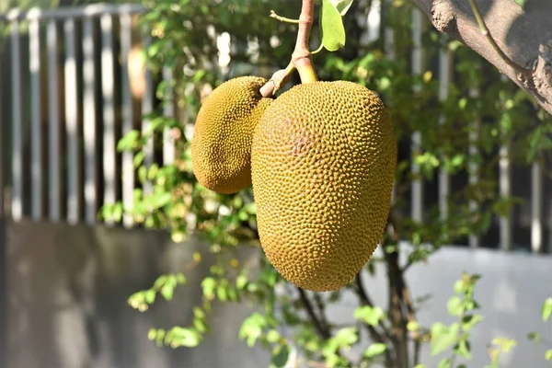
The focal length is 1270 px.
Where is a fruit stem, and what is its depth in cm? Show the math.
Location: (277, 81)
Opposite edges: (262, 96), (293, 64)
Size in pixels = √((293 - 262)² + (96 - 64)²) = 45 px
Actual size ≈ 7.9 cm
Depth = focal length × actual size / size in pixels = 1270 × 7.9 / 45 = 223.0 cm
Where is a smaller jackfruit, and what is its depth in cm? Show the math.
Location: (227, 134)
Opposite edges: (212, 190), (243, 76)
Size in pixels = √((243 - 212)² + (190 - 76)²) = 118 px
Actual size ≈ 22.0 cm
Depth = focal length × actual size / size in pixels = 1270 × 22.0 / 118 = 236.8 cm
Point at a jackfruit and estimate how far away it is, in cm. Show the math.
Location: (323, 180)
Opposite edges: (314, 289), (332, 83)
Size in pixels = √((332 - 314)² + (289 - 83)²) = 207 px
Actual size ≈ 34.8 cm
Depth = focal length × actual size / size in pixels = 1270 × 34.8 / 207 = 213.5 cm
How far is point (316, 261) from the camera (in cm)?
212.9
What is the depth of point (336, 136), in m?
2.13
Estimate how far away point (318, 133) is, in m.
2.12
